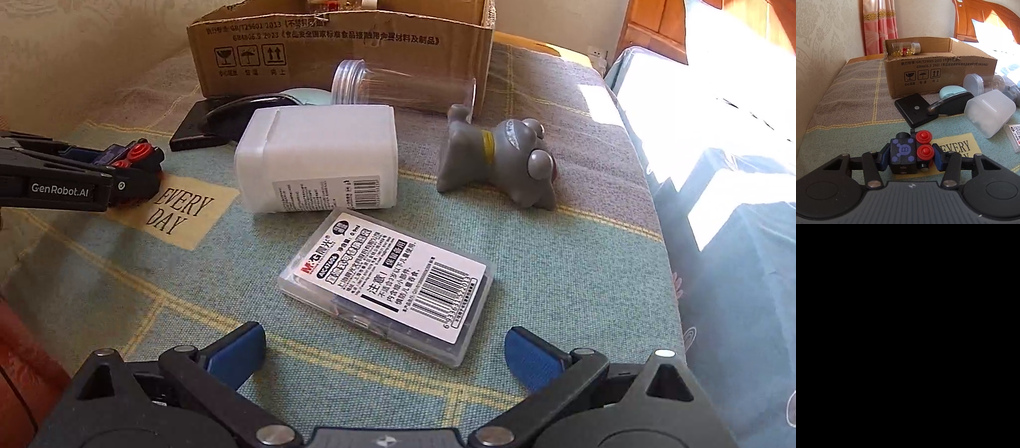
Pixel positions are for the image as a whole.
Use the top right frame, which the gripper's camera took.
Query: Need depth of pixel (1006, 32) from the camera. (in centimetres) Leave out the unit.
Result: 103.8
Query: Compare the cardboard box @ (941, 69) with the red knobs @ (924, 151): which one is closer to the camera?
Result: red knobs
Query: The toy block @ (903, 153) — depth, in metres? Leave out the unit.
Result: 0.125
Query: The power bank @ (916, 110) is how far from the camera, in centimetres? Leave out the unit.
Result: 20.7
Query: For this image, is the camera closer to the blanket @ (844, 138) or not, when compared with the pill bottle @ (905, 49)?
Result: Yes
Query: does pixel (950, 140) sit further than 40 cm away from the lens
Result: No
